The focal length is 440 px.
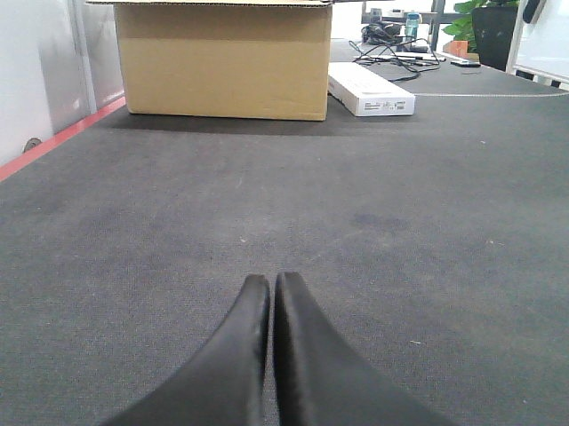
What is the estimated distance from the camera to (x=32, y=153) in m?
0.781

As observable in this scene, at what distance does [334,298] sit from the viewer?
40.4cm

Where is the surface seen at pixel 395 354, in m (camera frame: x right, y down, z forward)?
(0.093, 0.125, 0.341)

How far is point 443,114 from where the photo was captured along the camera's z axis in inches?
42.11

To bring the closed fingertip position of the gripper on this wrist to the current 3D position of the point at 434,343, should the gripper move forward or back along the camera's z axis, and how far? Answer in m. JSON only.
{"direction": "forward", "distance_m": 0.231}

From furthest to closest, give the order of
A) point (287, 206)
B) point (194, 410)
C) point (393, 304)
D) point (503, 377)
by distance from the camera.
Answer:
point (287, 206)
point (393, 304)
point (503, 377)
point (194, 410)

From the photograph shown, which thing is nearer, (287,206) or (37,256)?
(37,256)

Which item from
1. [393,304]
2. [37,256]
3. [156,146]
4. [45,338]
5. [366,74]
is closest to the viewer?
[45,338]

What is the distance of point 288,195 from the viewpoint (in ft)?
2.025

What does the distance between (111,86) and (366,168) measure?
75.3 centimetres

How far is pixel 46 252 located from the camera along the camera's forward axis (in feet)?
1.539

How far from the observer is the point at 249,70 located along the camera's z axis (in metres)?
0.964

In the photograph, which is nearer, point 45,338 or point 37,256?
point 45,338

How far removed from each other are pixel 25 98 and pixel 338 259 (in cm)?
66.6

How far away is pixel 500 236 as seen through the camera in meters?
0.514

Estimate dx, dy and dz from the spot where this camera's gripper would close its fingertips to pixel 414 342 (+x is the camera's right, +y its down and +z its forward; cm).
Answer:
(11.2, 8.9, 23.3)

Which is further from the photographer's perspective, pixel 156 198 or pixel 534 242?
pixel 156 198

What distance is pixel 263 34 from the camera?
0.928 m

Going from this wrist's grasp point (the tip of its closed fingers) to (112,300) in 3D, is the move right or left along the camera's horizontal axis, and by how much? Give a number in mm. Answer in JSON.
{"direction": "left", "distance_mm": 145}

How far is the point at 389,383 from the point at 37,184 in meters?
0.677

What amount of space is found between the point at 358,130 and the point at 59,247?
2.098 ft

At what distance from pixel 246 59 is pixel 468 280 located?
69.0 cm

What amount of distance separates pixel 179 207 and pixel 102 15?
0.749 metres

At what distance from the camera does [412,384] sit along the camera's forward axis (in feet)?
1.032

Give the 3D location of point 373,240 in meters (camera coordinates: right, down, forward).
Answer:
(0.114, 0.054, 0.504)

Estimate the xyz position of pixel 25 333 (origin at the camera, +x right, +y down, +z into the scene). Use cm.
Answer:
(-20.0, 11.3, 35.7)

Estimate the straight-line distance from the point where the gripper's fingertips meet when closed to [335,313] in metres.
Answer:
0.278
